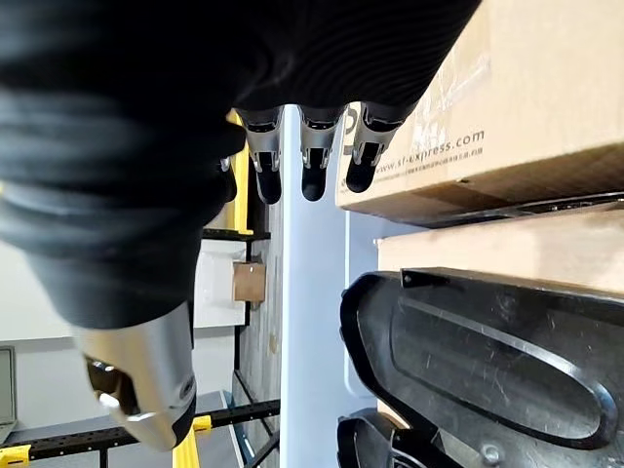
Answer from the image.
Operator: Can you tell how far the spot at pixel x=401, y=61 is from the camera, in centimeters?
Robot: Maybe 7.4 centimeters.
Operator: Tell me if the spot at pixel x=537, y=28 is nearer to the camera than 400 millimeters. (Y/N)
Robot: Y
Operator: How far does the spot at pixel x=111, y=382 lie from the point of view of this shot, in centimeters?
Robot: I'd estimate 6.7 centimeters.
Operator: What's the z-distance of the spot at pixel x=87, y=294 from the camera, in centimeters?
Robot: I'd estimate 5.6 centimeters.
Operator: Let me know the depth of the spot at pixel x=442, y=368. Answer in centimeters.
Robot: I'd say 27.2 centimeters.
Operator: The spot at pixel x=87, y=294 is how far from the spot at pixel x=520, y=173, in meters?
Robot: Approximately 0.239 meters.
